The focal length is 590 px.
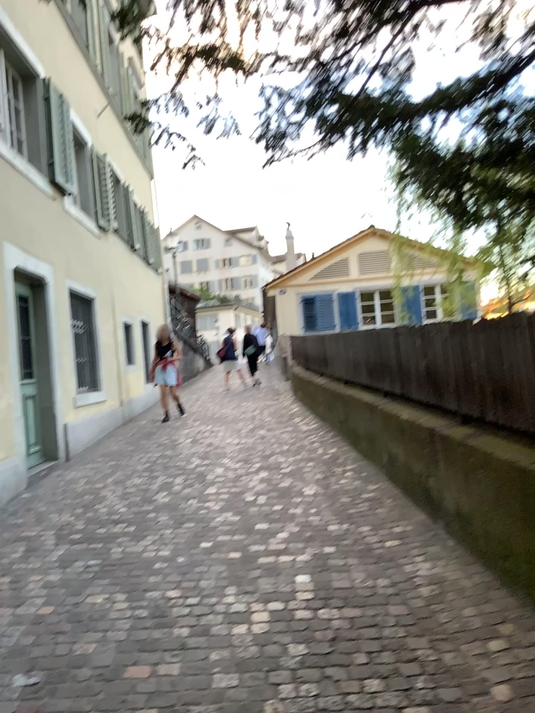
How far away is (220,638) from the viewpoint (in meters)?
2.67

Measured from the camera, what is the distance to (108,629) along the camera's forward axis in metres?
2.79

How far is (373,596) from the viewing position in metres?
3.00

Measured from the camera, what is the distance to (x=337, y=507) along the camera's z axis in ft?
14.9

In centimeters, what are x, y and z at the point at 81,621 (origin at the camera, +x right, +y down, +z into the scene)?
(-90, 132, 289)

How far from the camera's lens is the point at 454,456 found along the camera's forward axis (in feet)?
12.1

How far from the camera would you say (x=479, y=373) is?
3.39m

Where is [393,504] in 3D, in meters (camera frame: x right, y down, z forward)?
(0.96, 1.18, 4.50)

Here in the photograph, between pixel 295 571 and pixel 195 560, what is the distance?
635mm

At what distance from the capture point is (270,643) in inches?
103

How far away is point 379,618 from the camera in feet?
9.10

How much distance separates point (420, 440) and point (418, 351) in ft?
2.17

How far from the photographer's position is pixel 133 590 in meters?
3.19

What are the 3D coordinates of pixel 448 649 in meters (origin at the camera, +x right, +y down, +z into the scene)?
(0.77, 1.26, 2.49)

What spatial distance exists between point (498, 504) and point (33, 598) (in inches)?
97.6
